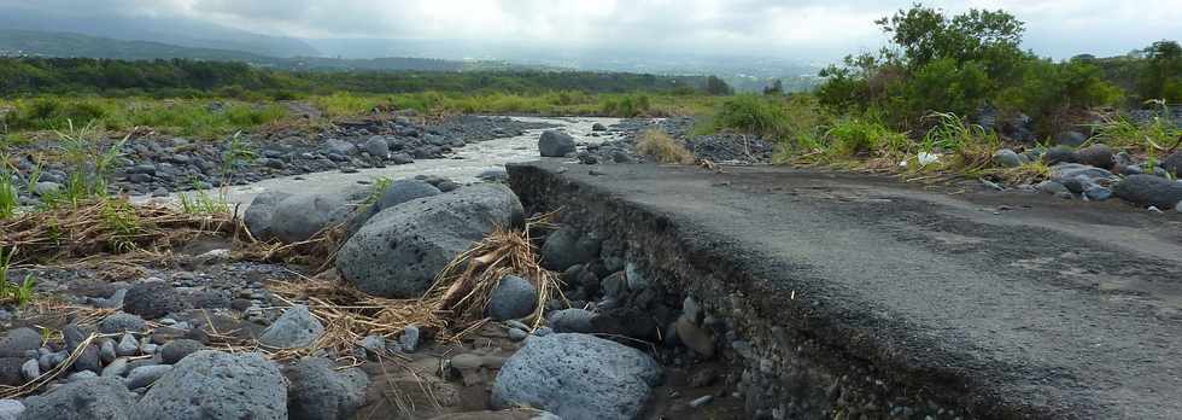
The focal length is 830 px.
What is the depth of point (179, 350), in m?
2.997
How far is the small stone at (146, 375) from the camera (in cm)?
279.1
